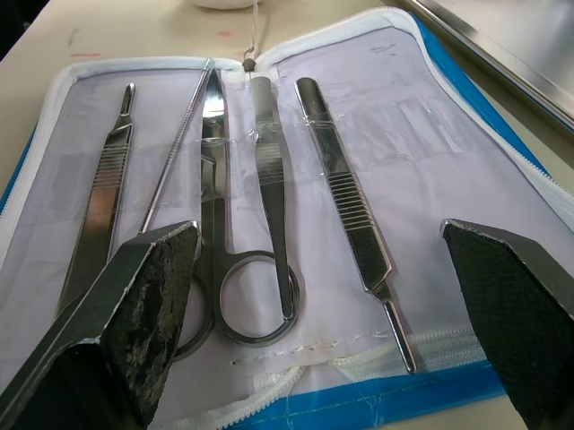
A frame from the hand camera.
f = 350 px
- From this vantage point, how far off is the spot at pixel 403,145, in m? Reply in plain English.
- Looking through the camera, the spot at pixel 403,145 is about 0.125 metres away.
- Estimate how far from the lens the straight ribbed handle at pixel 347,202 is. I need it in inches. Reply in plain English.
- From the lens, the straight ribbed handle at pixel 347,202 is about 4.4 inches away.
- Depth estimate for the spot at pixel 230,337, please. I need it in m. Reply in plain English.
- The spot at pixel 230,337 has a depth from the camera of 0.087 metres.
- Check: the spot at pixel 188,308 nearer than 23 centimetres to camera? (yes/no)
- yes
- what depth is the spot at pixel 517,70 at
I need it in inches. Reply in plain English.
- The spot at pixel 517,70 sits 5.8 inches from the camera.
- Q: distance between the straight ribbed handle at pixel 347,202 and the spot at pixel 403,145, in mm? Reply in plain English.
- The distance from the straight ribbed handle at pixel 347,202 to the spot at pixel 403,145 is 34 millimetres.
